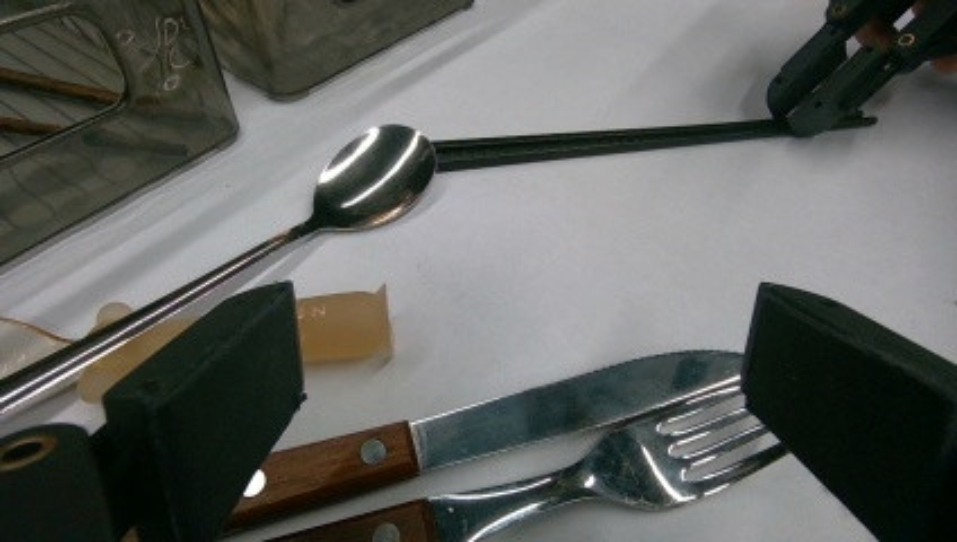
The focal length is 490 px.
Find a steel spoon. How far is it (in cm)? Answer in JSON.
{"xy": [373, 175], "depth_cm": 17.5}
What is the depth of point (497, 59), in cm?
25.5
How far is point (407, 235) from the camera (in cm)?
17.2
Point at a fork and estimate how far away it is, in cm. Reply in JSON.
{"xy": [633, 459], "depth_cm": 12.3}
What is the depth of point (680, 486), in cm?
12.1
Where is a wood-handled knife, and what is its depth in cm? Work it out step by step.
Position in the image: (565, 412)
Opposite edges: (473, 405), (486, 453)
Span in the image = sqrt((486 - 473)**2 + (453 - 405)**2) = 50 px
Real span ~ 1.3 cm
Depth = focal length * real span / span in the image = 490 * 1.3 / 50 = 12.7 cm
